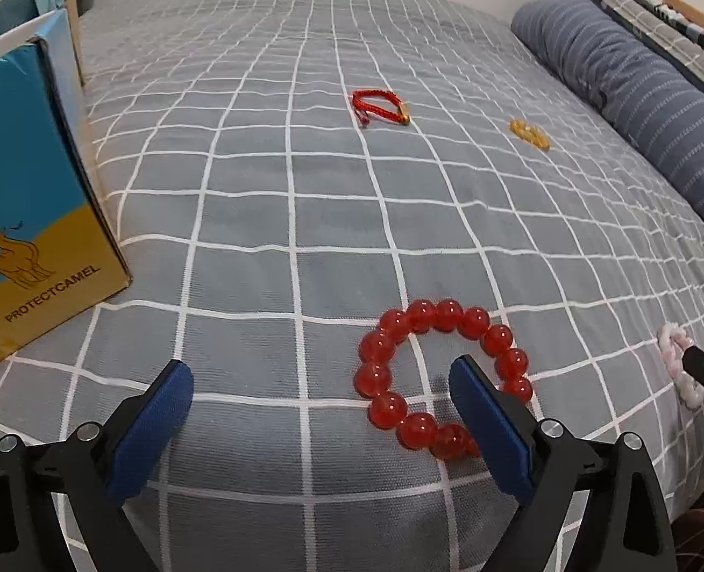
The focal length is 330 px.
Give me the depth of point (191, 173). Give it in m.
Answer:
Estimated at 0.170 m.
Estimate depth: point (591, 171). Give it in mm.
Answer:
Estimated at 282 mm.
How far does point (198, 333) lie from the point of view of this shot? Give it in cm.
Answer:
It's 12.2 cm away.
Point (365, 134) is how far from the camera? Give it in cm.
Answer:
21.6 cm or so.
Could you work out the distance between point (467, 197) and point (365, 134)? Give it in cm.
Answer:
roughly 8.3 cm
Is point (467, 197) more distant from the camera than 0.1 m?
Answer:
yes
